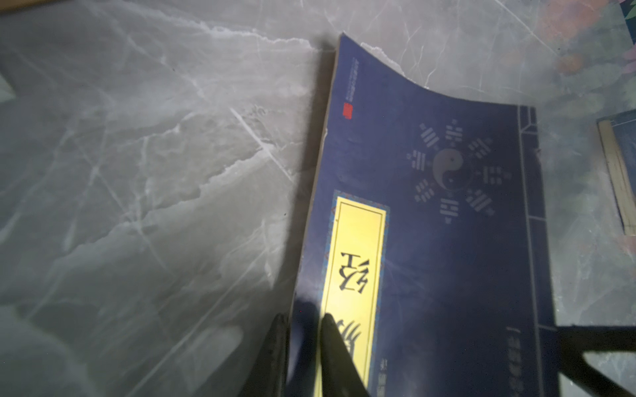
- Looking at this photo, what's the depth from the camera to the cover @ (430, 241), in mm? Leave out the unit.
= 108
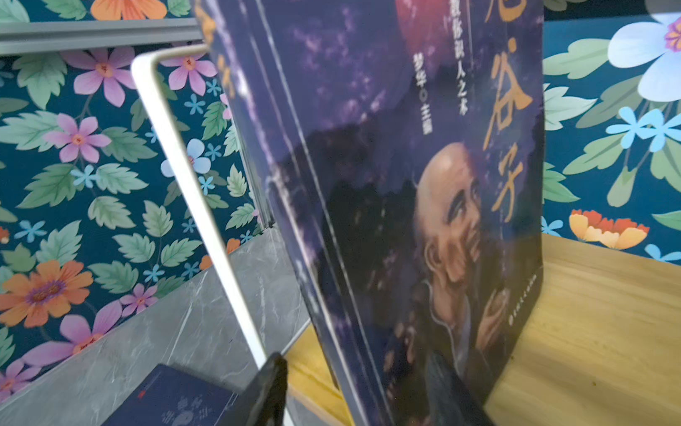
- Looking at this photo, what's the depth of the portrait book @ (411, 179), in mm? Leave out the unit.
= 88
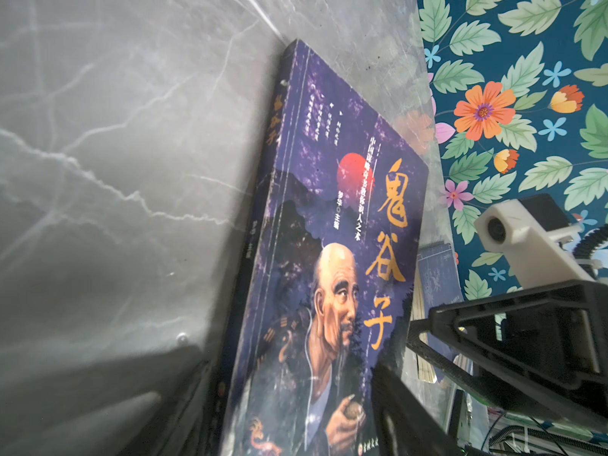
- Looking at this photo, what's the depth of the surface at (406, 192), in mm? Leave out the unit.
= 199
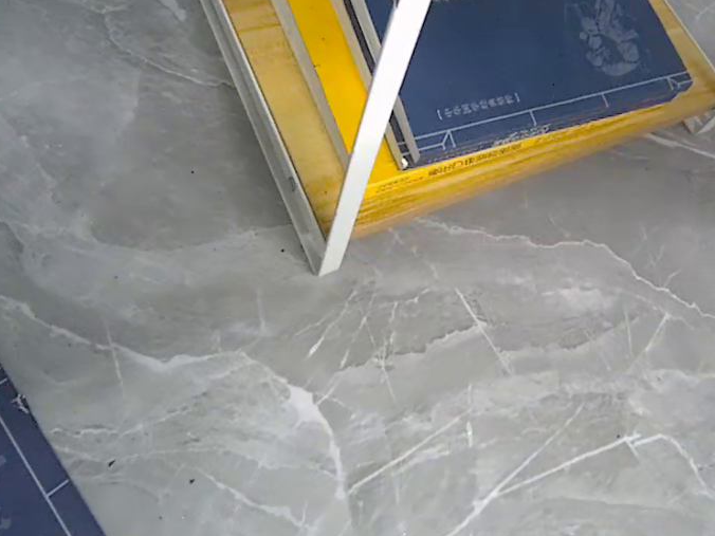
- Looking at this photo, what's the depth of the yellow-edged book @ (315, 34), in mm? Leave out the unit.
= 361
